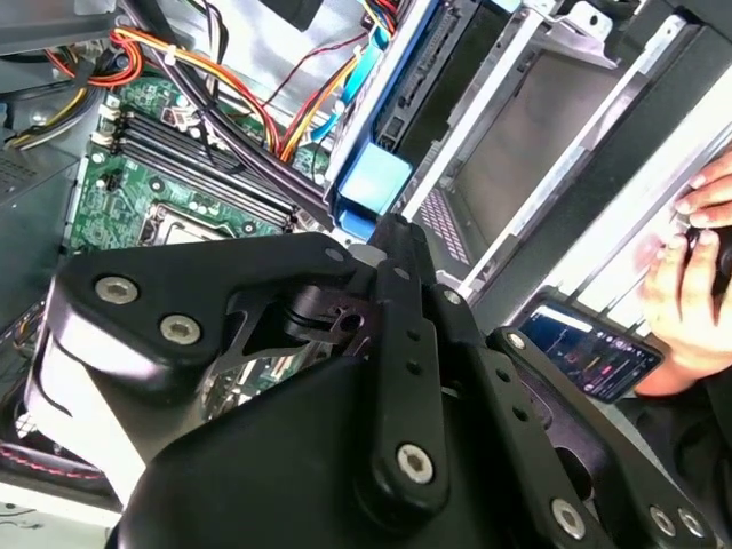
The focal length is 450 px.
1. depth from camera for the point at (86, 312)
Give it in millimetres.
66 mm
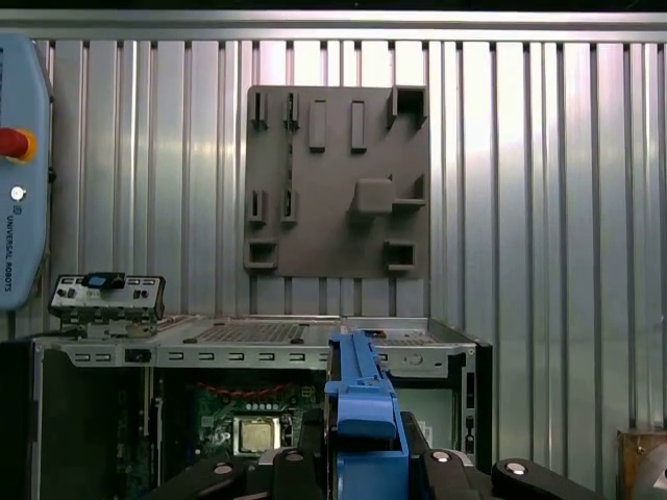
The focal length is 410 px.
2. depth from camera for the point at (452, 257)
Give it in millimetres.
474 mm
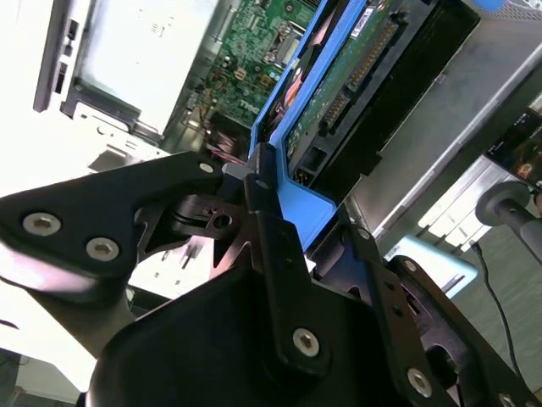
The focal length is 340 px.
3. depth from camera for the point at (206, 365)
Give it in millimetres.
60 mm
